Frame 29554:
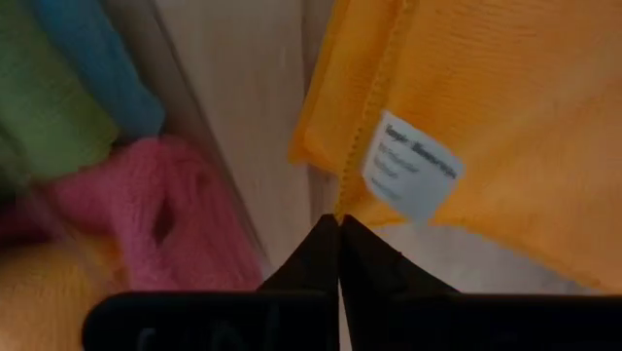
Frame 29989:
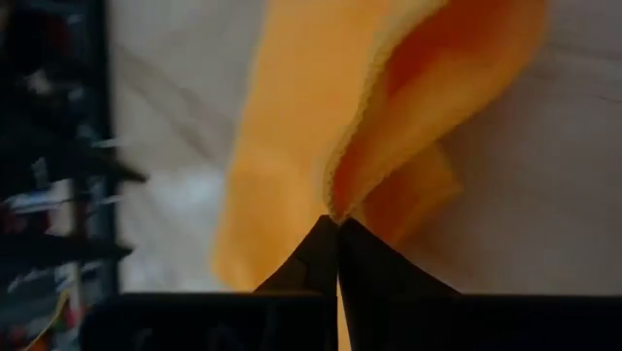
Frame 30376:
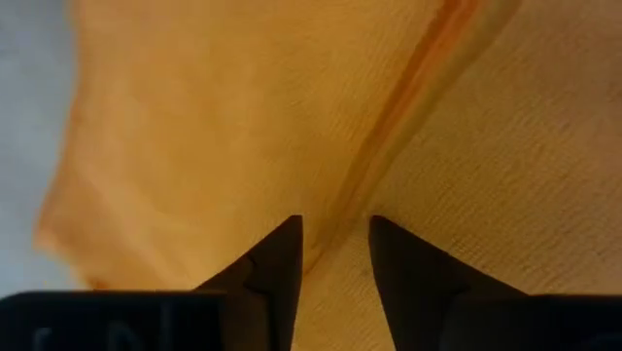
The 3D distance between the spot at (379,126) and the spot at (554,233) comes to 0.07 m.
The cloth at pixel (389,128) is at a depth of 0.11 m.
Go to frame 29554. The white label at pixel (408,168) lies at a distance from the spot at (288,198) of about 0.06 m.
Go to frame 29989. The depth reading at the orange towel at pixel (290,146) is 0.21 m.
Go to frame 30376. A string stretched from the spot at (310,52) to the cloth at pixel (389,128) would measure 0.04 m.
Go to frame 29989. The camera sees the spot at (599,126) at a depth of 0.11 m.
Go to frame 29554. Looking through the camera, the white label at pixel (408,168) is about 0.13 m away.
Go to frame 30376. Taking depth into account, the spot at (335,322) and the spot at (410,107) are 0.09 m apart.
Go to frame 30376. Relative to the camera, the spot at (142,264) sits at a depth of 0.17 m.
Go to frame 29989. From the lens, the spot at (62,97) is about 0.18 m away.
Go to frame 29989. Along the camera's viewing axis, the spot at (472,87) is 0.12 m out.
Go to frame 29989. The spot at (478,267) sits 0.14 m from the camera.
